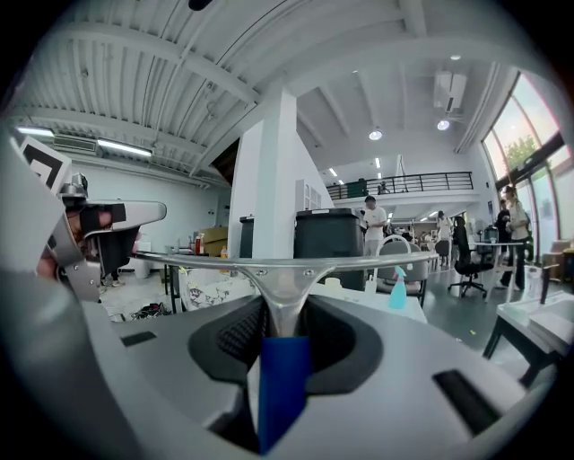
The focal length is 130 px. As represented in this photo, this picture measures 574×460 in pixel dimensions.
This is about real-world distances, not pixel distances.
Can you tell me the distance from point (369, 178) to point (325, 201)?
3950mm

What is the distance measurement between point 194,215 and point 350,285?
4145 mm

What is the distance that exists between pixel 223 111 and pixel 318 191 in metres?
2.560

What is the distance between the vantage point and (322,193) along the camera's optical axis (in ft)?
11.511

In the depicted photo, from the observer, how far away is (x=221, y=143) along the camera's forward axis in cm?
193.6

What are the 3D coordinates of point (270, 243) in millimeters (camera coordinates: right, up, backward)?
(-105, -103, -866)

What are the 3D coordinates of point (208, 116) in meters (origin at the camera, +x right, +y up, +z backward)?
(-1.166, 1.667, -1.516)

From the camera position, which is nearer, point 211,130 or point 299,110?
point 211,130

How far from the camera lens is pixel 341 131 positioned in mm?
5152

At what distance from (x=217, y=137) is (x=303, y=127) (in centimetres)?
441.1

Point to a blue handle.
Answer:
[281, 383]

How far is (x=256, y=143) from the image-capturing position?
185.1 cm

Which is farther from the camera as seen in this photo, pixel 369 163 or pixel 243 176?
pixel 369 163

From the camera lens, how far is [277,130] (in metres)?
0.926

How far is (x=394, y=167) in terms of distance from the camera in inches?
190.17

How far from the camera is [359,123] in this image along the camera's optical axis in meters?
4.532

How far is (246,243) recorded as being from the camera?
145.4cm

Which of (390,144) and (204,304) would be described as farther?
(390,144)
